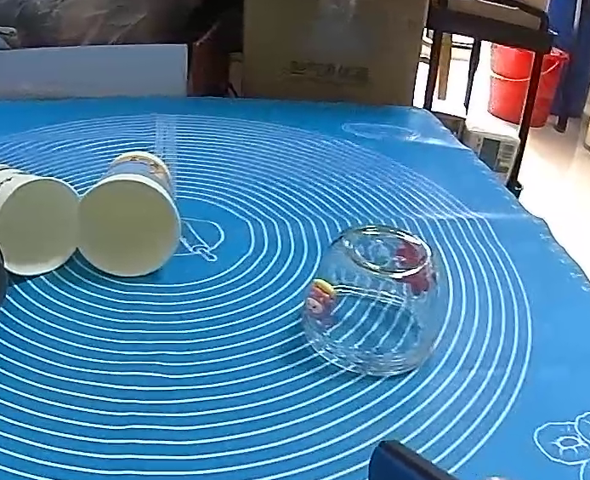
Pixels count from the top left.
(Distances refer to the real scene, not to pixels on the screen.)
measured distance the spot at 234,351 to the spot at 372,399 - 0.086 meters.
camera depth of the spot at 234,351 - 0.367 meters.
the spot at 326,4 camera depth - 0.802 meters.
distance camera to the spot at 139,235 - 0.411 meters.
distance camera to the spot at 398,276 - 0.351 meters.
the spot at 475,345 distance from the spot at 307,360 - 0.115 meters.
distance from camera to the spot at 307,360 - 0.369 meters.
